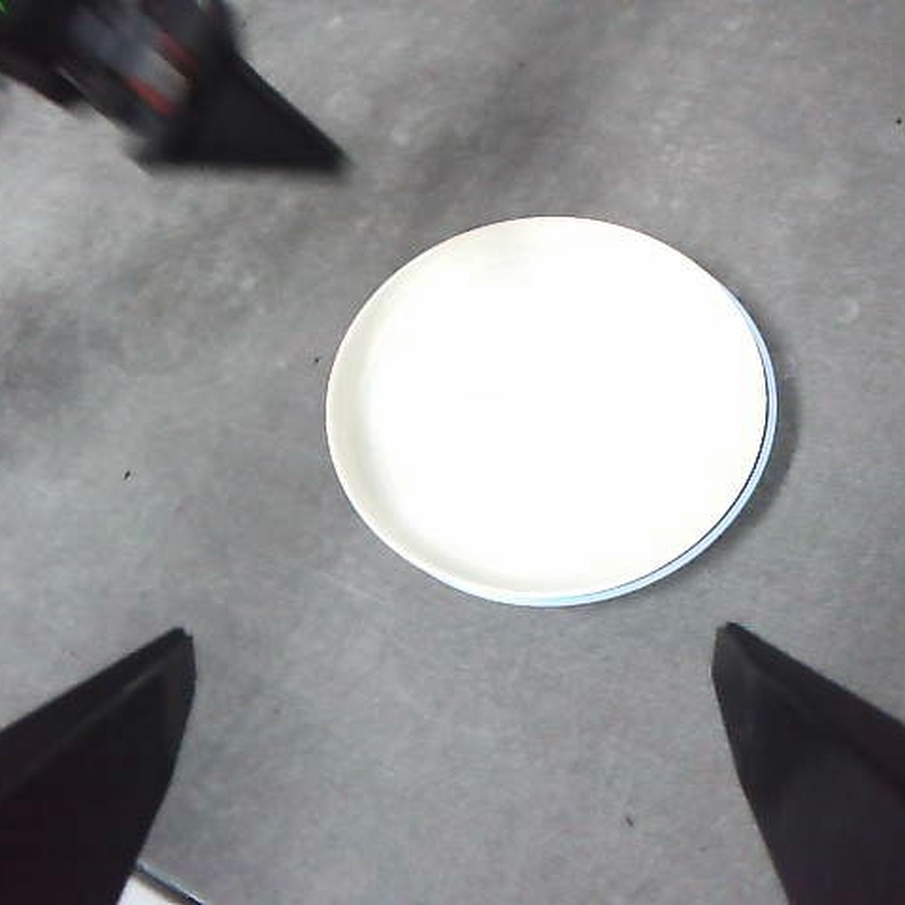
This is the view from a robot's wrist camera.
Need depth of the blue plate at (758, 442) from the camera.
372 mm.
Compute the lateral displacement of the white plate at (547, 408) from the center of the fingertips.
Right: 46 mm.
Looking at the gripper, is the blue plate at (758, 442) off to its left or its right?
Right.
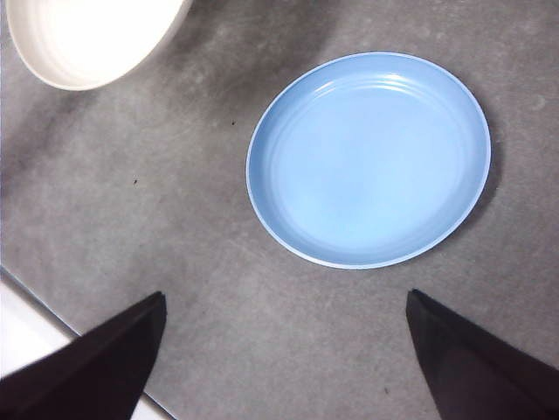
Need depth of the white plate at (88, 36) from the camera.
354 mm.
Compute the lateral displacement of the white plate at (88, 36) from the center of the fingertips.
Left: 177 mm.
